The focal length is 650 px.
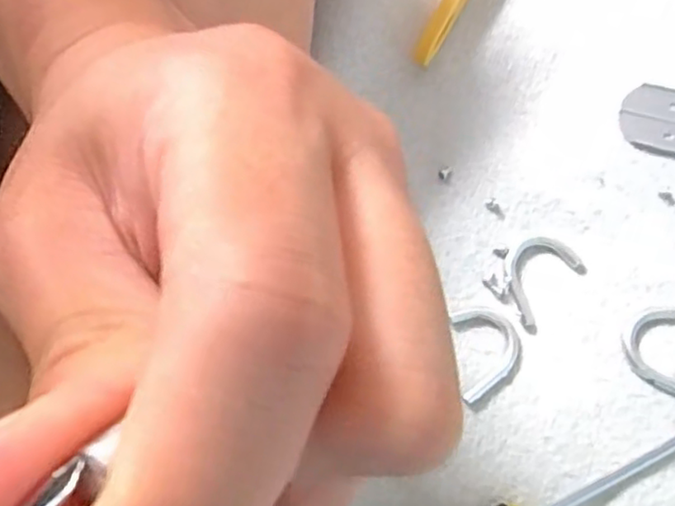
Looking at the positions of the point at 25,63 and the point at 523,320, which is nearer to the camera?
the point at 25,63

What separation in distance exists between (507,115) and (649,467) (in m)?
0.183

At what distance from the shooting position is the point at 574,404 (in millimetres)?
310

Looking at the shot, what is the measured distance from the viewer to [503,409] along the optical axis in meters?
0.312

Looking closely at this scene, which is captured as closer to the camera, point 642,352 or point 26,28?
point 26,28

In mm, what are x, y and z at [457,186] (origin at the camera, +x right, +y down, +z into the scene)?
(61, -34, 334)

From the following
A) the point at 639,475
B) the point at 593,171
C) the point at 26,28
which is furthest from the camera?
the point at 593,171

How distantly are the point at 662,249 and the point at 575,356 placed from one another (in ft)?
0.234

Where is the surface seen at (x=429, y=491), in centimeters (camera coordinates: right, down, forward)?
(4.3, 11.2, 30.7)

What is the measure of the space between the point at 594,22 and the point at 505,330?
6.86 inches

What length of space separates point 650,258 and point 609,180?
0.145ft

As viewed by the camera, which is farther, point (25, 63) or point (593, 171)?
point (593, 171)

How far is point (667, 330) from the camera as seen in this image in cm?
31.9

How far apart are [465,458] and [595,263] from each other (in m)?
0.117

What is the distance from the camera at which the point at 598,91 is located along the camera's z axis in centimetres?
34.2

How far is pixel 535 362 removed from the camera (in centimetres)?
31.6

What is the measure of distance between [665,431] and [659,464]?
1.5cm

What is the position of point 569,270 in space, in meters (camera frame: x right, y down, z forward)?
(0.116, 0.009, 0.326)

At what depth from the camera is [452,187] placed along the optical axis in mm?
334

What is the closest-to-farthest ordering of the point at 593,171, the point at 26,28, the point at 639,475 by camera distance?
the point at 26,28, the point at 639,475, the point at 593,171

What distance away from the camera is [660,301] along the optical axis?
1.057ft

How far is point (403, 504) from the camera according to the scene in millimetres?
308

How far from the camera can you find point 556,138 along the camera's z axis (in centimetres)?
33.8
